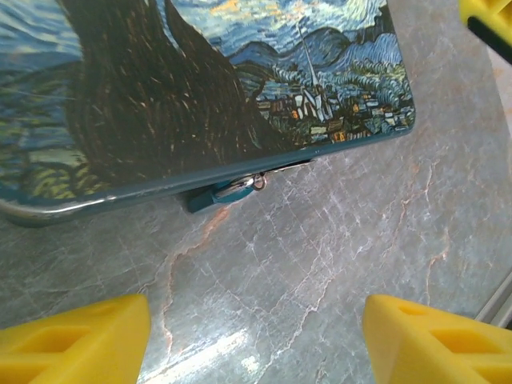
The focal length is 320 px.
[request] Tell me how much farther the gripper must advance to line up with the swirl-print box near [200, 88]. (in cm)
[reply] 1.7 centimeters from the fingertips.
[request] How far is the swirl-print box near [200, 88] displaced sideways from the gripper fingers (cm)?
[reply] Just about 1.5 centimeters to the left.
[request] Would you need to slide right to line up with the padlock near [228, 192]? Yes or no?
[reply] No
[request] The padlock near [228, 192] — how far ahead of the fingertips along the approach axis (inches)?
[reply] Approximately 2.0 inches.
